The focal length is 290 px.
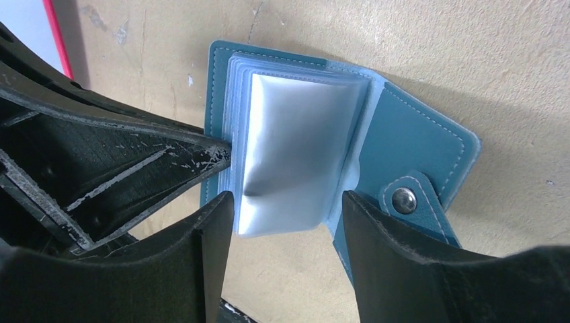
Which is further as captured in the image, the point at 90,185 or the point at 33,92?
the point at 90,185

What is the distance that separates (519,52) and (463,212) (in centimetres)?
7.7

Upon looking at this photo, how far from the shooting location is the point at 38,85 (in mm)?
117

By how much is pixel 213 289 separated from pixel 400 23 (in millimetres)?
140

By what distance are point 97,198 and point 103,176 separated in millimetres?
11

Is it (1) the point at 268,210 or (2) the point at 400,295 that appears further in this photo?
(1) the point at 268,210

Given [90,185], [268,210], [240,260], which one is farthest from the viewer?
[240,260]

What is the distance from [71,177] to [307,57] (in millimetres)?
126

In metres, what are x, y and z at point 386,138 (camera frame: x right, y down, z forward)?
(0.042, -0.012, 0.127)

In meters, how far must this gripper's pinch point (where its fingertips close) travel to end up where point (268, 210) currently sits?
0.017

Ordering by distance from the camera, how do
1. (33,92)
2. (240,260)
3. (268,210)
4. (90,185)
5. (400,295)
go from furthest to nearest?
1. (240,260)
2. (268,210)
3. (90,185)
4. (33,92)
5. (400,295)

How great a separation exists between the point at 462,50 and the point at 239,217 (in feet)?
0.435

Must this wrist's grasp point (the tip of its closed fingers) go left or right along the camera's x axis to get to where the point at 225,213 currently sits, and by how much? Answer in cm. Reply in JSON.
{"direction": "left", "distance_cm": 2.7}

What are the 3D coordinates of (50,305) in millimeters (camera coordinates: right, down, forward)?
(-33, 19, 40)

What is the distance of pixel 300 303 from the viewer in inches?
9.68

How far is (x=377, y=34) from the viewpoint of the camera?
0.462 ft

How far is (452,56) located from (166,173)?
14.5 cm

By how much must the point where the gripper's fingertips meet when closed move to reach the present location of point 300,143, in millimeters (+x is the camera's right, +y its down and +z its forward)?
(6, -26, -5)

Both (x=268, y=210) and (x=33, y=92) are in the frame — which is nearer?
(x=33, y=92)

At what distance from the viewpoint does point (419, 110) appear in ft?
0.355

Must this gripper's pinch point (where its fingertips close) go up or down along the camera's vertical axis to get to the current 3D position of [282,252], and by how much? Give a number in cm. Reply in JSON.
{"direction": "down", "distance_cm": 5.3}

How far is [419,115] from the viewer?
0.355ft

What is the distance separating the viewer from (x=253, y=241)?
25.0cm

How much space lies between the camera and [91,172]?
133 millimetres

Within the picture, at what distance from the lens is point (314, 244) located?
21.3 centimetres

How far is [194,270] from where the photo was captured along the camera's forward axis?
0.088 meters

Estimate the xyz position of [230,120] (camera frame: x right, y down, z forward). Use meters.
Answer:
(-0.030, -0.023, 0.148)
